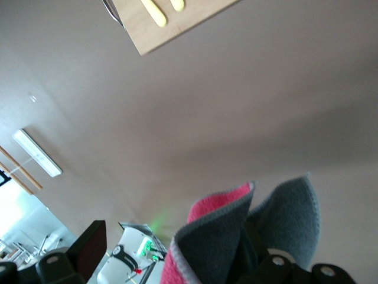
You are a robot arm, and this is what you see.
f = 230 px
Along the gripper's pointing direction, the board @ (177,20) lies ahead of the fingertips by 295 millimeters.
The depth of the cloth @ (285,220) is 186 millimeters.
In end-effector coordinates, the vertical delta from the gripper's pointing axis to the board @ (177,20) is 257 millimeters up.
To bring the tool in line with the cloth @ (285,220), nudge it right.
